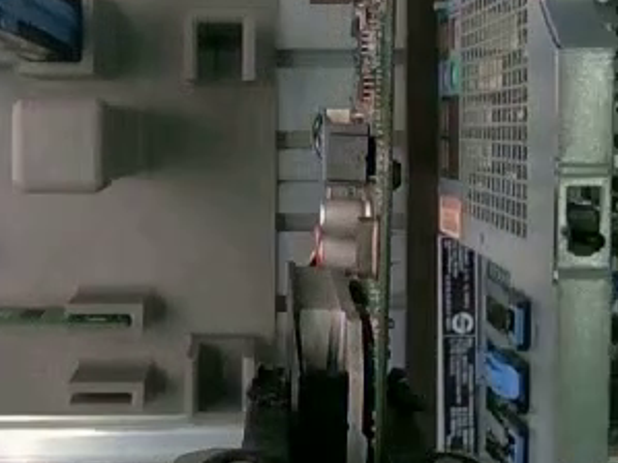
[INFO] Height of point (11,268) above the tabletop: 0.0 cm
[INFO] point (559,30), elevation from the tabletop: 15.2 cm
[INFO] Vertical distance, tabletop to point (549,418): 15.1 cm
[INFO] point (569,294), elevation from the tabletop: 15.5 cm
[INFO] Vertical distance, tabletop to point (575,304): 15.5 cm
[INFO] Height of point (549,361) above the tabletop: 14.9 cm
